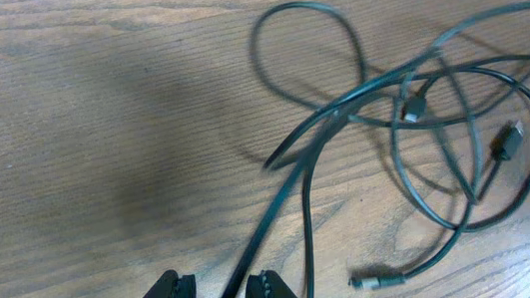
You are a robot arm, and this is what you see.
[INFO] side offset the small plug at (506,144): 9.6 inches right
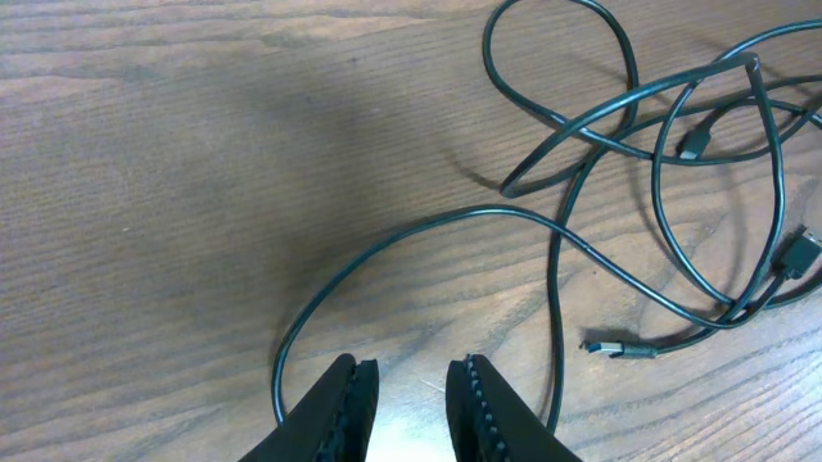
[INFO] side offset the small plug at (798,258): 9.2 inches right
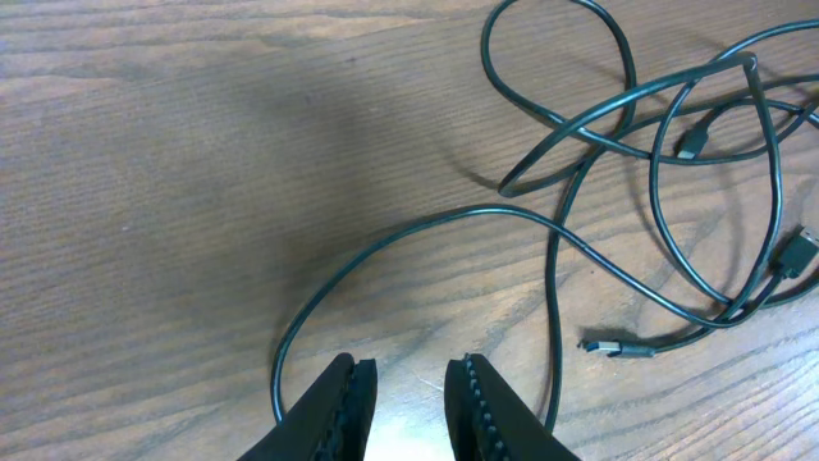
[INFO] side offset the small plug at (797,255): 9.3 inches right
